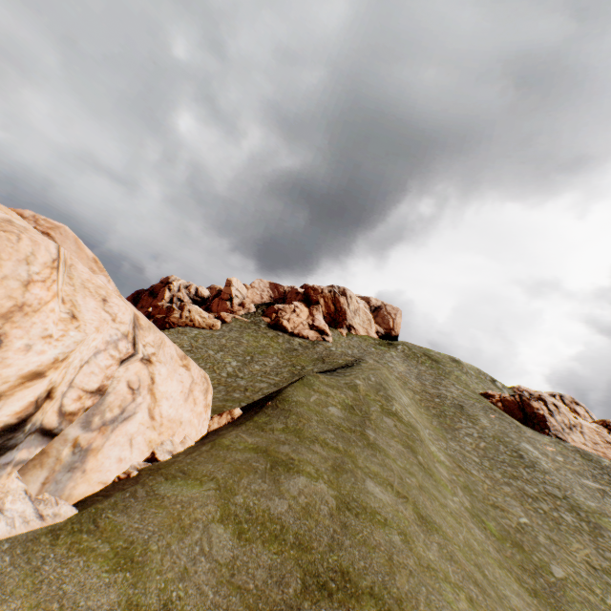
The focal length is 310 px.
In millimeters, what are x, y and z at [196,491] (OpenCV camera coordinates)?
(-3693, 6273, 10320)

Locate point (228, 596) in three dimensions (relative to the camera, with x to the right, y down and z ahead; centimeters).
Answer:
(-194, 735, 772)

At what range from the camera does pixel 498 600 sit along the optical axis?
11.1 m

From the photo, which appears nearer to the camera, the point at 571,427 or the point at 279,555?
the point at 279,555

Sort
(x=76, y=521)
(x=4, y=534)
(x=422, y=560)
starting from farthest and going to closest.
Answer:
(x=422, y=560)
(x=76, y=521)
(x=4, y=534)

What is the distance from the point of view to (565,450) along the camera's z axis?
119 ft

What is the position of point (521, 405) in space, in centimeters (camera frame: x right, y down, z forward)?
(3254, 1501, 4597)

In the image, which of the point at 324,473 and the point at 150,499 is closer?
the point at 150,499

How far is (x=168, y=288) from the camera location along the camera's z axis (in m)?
67.8

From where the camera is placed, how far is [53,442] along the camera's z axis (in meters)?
9.60

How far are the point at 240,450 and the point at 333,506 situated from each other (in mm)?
4703

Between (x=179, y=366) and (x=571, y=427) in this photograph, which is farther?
(x=571, y=427)

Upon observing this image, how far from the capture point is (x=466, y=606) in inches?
369

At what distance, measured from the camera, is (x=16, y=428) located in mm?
6977

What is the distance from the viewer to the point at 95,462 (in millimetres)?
10812

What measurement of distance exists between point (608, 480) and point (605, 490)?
3203mm

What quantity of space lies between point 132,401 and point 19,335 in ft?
21.5

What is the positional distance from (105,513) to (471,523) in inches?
690

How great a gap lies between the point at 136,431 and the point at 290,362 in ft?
103

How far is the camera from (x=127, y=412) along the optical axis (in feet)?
40.3

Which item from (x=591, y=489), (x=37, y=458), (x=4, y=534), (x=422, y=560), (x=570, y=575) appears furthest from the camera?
(x=591, y=489)

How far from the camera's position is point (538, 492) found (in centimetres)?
2372

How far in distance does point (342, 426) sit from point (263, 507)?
9562 millimetres
